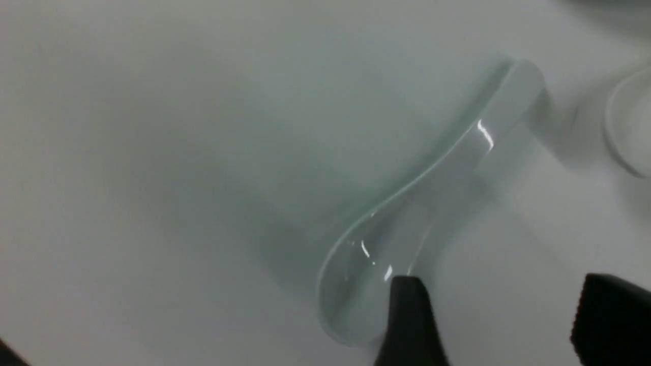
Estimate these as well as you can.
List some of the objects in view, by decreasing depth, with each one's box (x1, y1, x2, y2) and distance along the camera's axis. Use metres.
white ceramic spoon: [317, 60, 545, 345]; 0.211 m
white cup: [603, 67, 651, 178]; 0.211 m

